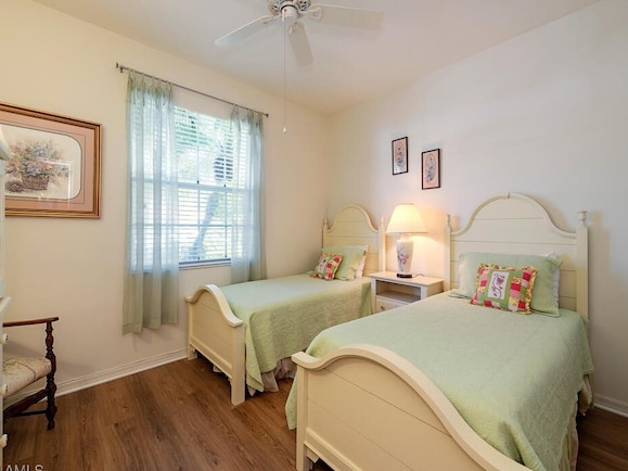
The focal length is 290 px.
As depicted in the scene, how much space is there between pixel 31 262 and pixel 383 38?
307 cm

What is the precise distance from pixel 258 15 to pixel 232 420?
278 cm

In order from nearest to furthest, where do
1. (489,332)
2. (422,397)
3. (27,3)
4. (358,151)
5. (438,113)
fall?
1. (422,397)
2. (489,332)
3. (27,3)
4. (438,113)
5. (358,151)

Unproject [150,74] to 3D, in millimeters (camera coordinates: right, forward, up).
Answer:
(-1415, 2454, 1395)

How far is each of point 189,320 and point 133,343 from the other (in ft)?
1.48

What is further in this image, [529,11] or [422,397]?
[529,11]

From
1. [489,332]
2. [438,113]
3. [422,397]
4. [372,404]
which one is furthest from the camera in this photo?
[438,113]

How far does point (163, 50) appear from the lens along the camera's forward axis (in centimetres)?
249

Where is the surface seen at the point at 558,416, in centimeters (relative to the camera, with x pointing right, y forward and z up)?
(95, 119, -70)

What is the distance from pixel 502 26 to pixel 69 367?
413 cm

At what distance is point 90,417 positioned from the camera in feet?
6.21

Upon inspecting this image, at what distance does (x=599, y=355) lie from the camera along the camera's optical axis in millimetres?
2080

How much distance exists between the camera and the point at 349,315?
9.26ft

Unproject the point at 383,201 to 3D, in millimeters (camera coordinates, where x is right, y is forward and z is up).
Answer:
(786, 3335, 395)

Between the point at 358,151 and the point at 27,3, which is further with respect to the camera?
the point at 358,151

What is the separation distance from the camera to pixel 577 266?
208 cm

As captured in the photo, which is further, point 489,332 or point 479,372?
point 489,332

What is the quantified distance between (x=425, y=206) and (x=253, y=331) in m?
2.02

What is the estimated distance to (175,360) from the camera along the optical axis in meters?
2.67

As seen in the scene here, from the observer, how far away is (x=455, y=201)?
2745 millimetres

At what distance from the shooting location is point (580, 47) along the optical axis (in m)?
2.07

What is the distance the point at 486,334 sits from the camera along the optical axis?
5.05 ft

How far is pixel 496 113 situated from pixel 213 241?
2.82 m
